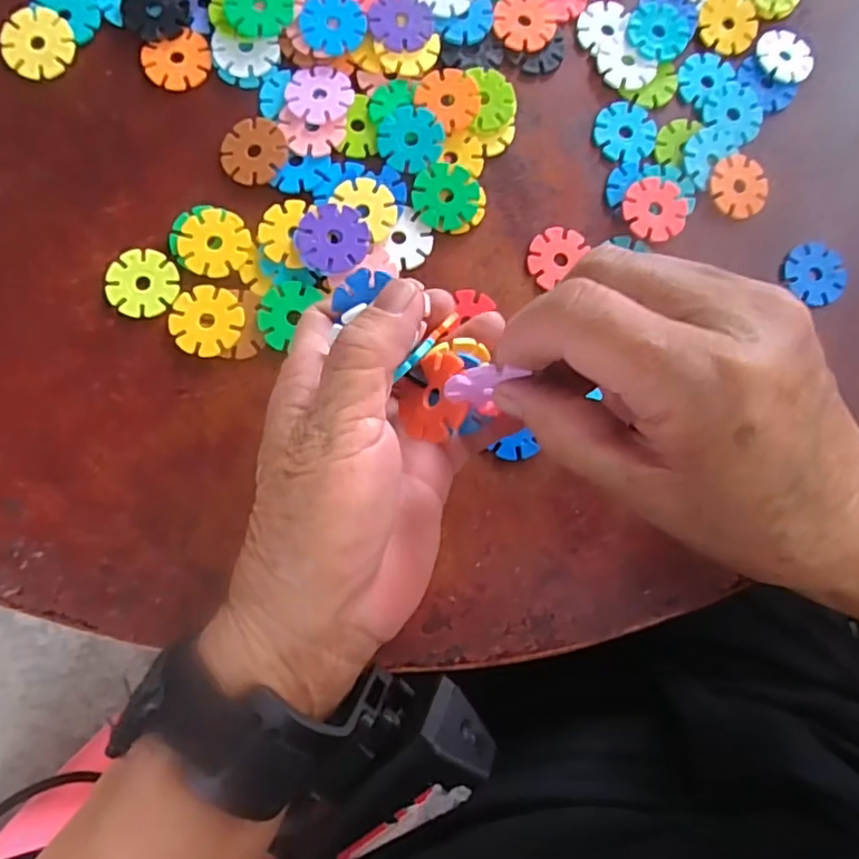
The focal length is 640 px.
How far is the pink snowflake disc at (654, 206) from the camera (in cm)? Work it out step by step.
Endpoints: (621, 210), (689, 210)
True size ≈ 3.3 cm
Size in pixels = 689 - 621 = 68 px
Distance from the camera = focal length · true size / size in pixels = 640 · 3.3 / 68 = 31.1 cm
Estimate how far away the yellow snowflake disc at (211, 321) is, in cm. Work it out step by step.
Endpoints: (167, 322), (245, 322)
True size ≈ 3.5 cm
Size in pixels = 245 - 167 = 78 px
Distance from the camera = focal length · true size / size in pixels = 640 · 3.5 / 78 = 28.7 cm
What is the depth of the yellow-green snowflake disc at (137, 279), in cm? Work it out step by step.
Endpoints: (103, 283), (180, 283)
True size ≈ 3.4 cm
Size in pixels = 180 - 103 = 77 px
Distance from the camera = focal length · true size / size in pixels = 640 · 3.4 / 77 = 28.3 cm
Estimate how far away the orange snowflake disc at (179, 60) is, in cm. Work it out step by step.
Endpoints: (145, 75), (210, 50)
True size ≈ 3.3 cm
Size in pixels = √((210 - 145)² + (75 - 50)²) = 70 px
Distance from the camera = focal length · true size / size in pixels = 640 · 3.3 / 70 = 30.2 cm
